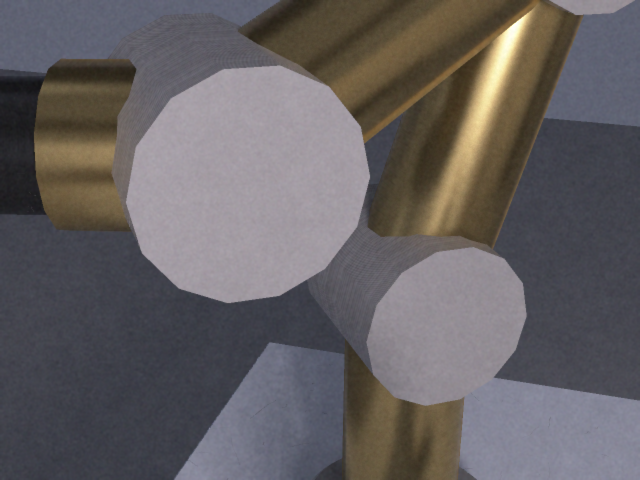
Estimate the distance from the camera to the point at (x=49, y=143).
16.2 inches
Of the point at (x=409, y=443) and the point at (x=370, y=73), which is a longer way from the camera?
the point at (x=409, y=443)
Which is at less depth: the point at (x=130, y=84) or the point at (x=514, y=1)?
the point at (x=130, y=84)
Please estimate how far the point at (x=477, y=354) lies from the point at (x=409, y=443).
3.0 inches
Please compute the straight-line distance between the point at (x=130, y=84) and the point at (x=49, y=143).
1.6 inches
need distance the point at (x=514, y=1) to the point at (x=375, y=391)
9.7 inches
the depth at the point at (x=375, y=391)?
23.9 inches
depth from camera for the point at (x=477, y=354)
22.9 inches
